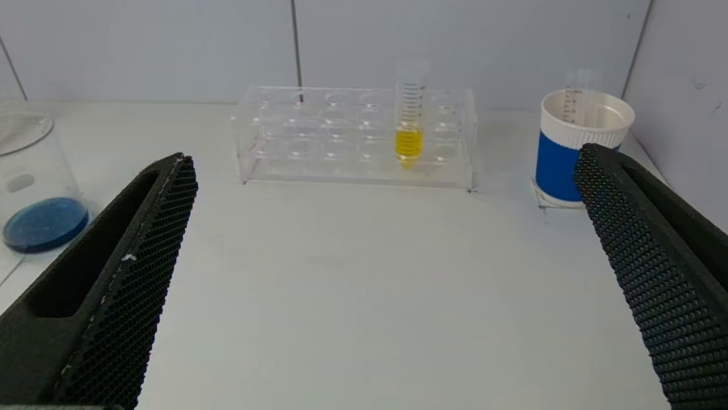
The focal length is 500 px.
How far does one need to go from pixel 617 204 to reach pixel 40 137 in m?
0.422

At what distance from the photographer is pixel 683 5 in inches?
19.14

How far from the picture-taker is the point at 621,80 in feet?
1.978

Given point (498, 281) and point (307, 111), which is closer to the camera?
point (498, 281)

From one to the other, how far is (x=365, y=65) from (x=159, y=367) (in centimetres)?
41.8

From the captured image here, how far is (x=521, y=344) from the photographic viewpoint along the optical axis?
1.174 ft

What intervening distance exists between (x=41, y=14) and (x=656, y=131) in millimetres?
742

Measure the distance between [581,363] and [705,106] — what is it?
0.890 ft

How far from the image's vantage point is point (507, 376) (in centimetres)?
33.8

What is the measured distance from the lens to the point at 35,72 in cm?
66.2

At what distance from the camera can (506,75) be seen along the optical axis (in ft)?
2.003

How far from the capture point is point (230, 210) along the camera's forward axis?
0.479m

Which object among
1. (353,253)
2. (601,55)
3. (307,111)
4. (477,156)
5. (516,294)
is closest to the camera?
(516,294)

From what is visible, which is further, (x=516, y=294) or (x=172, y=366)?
(x=516, y=294)

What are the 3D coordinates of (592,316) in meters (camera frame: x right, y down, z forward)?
(0.168, 0.082, 0.378)

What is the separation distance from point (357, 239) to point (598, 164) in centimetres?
33.4

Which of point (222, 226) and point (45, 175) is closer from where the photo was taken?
point (45, 175)

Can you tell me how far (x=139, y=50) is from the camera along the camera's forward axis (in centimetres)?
62.8

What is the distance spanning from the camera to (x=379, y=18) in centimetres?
57.8

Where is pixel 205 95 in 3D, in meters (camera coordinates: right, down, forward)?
(-0.213, -0.146, 0.660)

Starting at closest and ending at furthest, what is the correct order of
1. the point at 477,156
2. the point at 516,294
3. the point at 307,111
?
the point at 516,294
the point at 307,111
the point at 477,156

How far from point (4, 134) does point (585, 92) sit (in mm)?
510

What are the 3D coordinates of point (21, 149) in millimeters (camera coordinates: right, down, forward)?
(-266, -43, 376)
